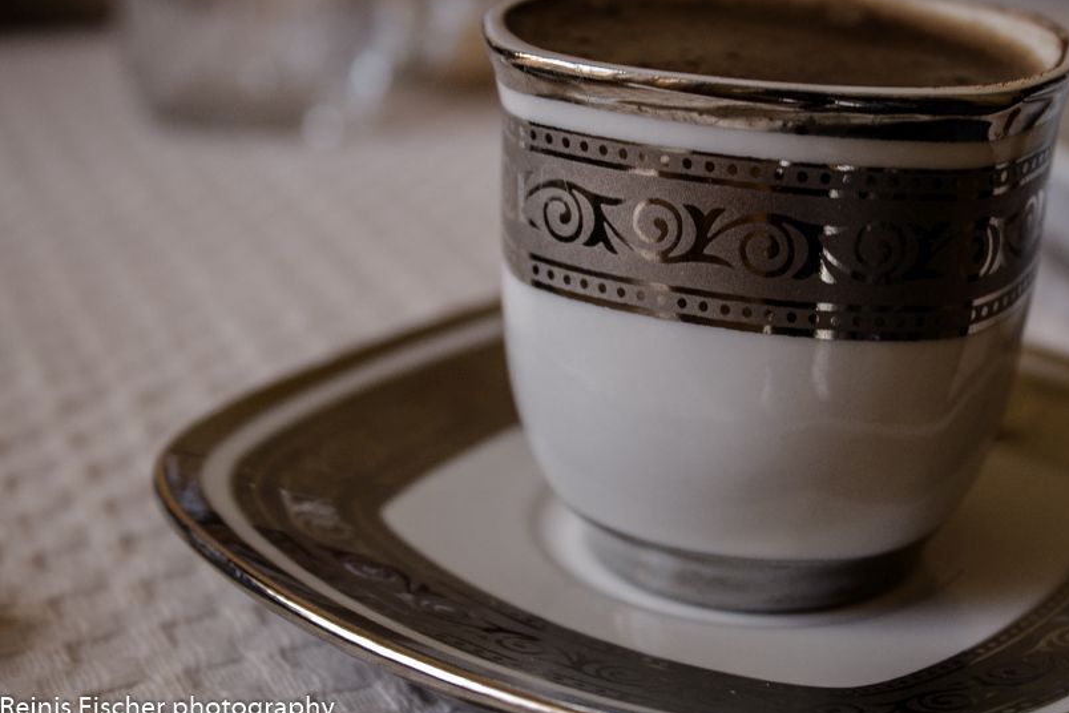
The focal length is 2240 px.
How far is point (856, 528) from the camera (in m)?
0.246
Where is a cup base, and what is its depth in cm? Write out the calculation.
Pixel: (746, 575)
Opposite edges: (591, 551), (896, 584)
Apparent span = √((896 - 591)² + (584 - 551)²) = 307 px
Actual span ≈ 3.4 cm
Depth = focal length × actual span / apparent span = 2240 × 3.4 / 307 = 24.8 cm
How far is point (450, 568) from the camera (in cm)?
25.4
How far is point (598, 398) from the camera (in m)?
0.243
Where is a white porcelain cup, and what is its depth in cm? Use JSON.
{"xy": [763, 290], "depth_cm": 23.2}
